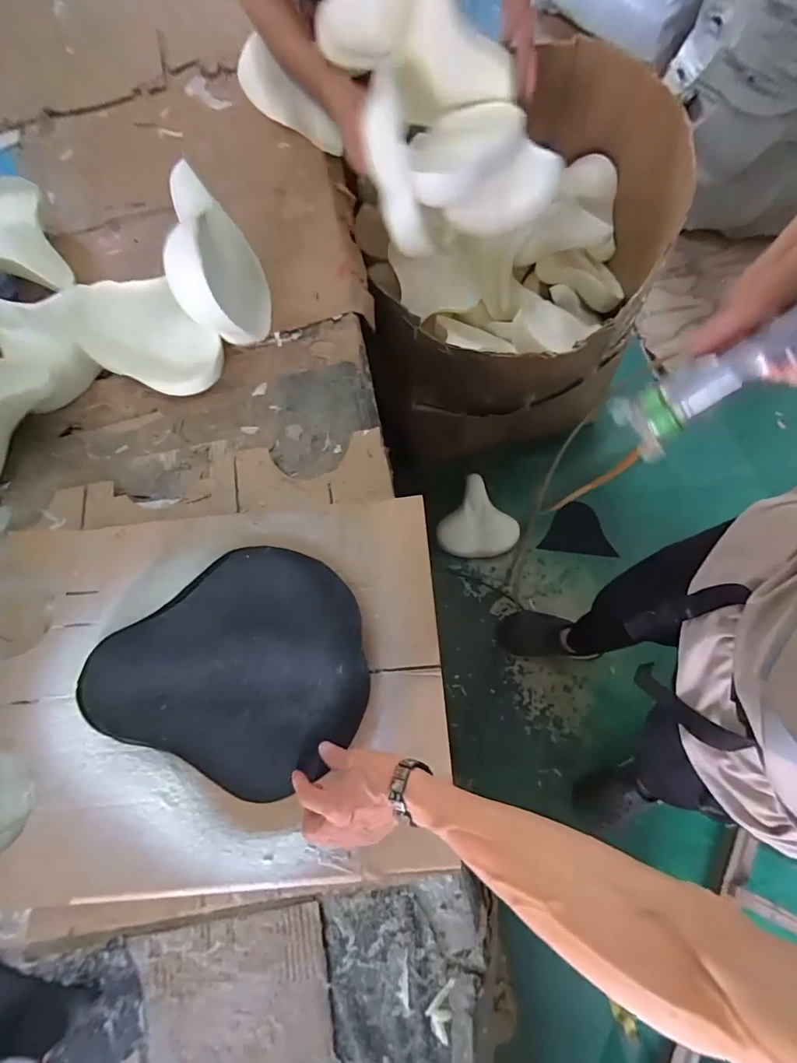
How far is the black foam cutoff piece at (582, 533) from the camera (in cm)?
135.2
